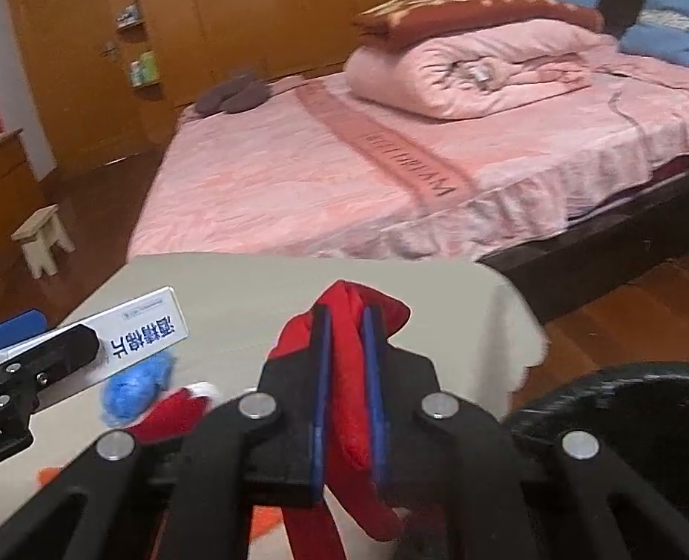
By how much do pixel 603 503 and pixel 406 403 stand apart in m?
0.044

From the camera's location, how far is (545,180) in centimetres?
89.1

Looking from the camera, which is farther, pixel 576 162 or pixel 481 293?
pixel 576 162

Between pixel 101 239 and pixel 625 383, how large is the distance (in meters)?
2.476

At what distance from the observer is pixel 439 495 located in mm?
72

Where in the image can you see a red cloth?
(345, 435)

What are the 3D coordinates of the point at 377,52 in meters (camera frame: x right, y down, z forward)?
(0.099, -0.679, 1.240)

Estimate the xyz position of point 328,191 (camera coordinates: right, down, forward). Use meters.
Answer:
(-0.034, -0.181, 0.925)

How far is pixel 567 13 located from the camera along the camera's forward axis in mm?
1046

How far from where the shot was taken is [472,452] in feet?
0.233

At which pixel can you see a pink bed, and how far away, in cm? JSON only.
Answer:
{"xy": [420, 175], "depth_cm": 91.1}

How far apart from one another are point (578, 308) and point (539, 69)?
69.1cm

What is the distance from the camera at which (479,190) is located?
2.848ft

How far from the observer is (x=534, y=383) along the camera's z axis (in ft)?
3.112

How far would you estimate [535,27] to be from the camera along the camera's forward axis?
41.59 inches

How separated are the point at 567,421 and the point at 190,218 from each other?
0.838m

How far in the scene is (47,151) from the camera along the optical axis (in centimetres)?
330.6

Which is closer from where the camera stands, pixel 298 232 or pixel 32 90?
pixel 298 232

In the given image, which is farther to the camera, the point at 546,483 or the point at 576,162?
the point at 576,162
